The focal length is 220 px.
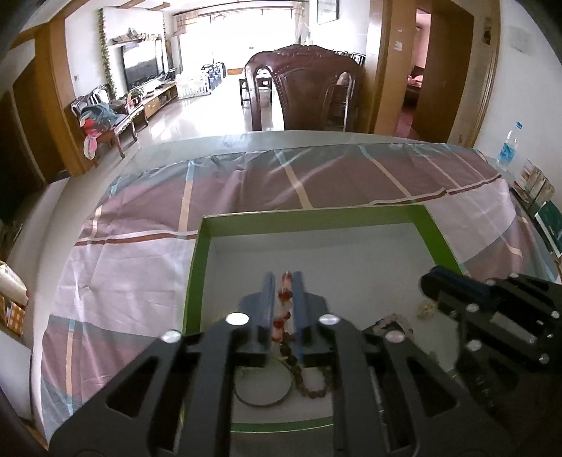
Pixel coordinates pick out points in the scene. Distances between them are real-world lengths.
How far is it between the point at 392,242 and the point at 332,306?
12.9cm

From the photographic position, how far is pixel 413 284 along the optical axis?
0.236 m

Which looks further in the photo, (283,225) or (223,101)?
(223,101)

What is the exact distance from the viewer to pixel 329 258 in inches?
10.54

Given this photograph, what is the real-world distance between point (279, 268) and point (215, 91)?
481.2 cm

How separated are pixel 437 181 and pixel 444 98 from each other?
107.01 inches

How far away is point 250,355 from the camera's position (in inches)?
2.55

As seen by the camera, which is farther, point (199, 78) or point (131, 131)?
point (199, 78)

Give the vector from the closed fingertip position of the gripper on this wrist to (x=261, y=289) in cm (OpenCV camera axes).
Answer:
(-2.2, 4.1, 10.7)

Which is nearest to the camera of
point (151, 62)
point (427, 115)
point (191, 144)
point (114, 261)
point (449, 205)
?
point (114, 261)

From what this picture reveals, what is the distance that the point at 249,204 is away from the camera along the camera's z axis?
0.339 meters

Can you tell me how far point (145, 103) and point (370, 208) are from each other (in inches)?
151.43

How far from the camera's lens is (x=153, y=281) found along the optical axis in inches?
9.59

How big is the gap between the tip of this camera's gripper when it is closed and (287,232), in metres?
0.122

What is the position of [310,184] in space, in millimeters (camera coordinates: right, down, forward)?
(52, -68, 377)

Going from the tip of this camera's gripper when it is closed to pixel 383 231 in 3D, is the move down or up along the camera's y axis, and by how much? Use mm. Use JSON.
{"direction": "up", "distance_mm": 24}

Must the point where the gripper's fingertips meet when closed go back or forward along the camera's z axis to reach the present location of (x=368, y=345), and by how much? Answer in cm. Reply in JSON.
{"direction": "back", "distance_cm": 6.4}

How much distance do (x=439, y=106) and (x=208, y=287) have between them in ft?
10.612

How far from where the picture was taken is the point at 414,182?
395mm

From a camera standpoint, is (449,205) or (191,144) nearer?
(449,205)

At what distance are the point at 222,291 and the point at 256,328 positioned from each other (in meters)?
0.169

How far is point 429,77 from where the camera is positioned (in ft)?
6.465

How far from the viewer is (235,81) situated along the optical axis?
13.920 ft

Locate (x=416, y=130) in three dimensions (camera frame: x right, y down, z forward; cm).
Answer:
(205.2, -139.8, 260.4)

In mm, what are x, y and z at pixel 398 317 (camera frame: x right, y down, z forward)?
(130, 105, 197)

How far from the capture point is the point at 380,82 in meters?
1.588

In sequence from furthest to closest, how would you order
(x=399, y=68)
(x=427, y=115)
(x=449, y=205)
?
1. (x=427, y=115)
2. (x=399, y=68)
3. (x=449, y=205)
